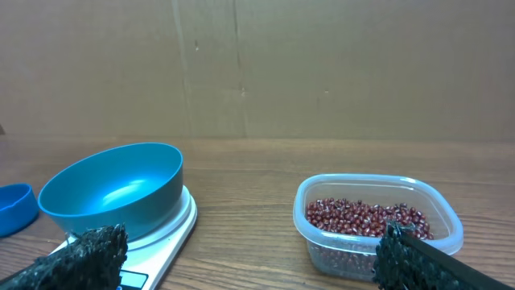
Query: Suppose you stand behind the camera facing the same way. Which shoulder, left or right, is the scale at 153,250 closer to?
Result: Left
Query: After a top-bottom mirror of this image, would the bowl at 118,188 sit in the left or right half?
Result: Left
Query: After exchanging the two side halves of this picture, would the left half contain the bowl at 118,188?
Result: No
